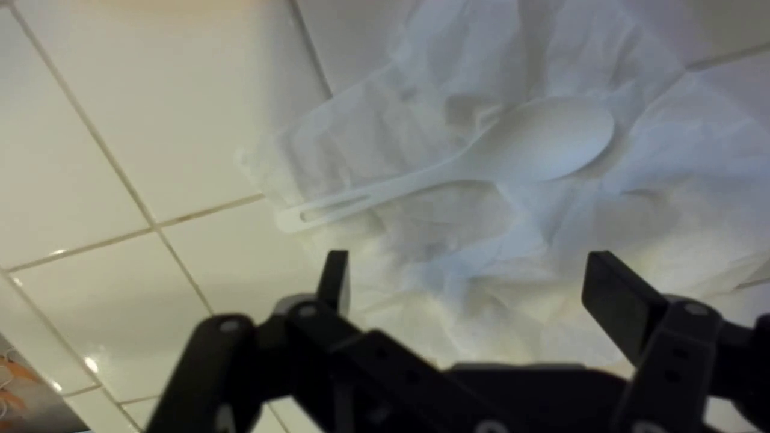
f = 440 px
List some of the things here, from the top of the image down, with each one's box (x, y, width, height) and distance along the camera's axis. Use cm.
white paper towel: [240, 0, 530, 365]; 18.9 cm
white plastic spoon: [276, 97, 338, 136]; 18.2 cm

